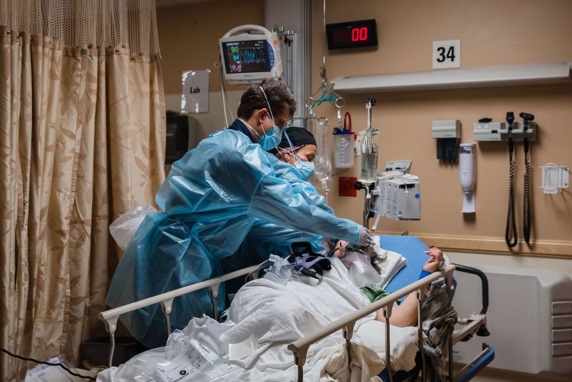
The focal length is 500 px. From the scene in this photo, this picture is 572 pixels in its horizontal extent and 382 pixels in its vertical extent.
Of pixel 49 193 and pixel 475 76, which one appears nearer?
pixel 49 193

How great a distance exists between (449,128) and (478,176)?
0.34 meters

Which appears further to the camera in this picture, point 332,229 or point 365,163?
point 365,163

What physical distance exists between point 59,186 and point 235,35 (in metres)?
1.47

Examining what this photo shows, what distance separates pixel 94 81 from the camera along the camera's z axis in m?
2.20

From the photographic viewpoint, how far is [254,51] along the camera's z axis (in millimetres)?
2949

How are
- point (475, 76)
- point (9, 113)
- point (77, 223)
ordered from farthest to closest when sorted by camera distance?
point (475, 76)
point (77, 223)
point (9, 113)

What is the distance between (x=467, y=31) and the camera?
3018 millimetres

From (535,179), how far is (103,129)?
237 centimetres

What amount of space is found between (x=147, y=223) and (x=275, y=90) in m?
0.79

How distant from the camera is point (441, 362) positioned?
6.03 feet

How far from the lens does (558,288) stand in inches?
111

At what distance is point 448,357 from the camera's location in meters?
2.17

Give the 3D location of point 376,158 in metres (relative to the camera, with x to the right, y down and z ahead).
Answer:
(0.43, -0.15, 2.38)

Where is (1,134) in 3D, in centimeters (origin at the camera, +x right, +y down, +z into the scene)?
(-103, -20, 181)

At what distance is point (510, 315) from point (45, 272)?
2.51m

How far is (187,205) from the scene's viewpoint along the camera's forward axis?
1839 mm

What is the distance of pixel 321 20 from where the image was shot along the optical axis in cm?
338

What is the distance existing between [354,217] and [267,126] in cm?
138

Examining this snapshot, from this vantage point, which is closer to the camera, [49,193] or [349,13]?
[49,193]

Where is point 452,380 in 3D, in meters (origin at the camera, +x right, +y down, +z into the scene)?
(0.63, 0.72, 1.91)

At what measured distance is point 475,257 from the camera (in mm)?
3084

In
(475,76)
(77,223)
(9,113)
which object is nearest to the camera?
(9,113)
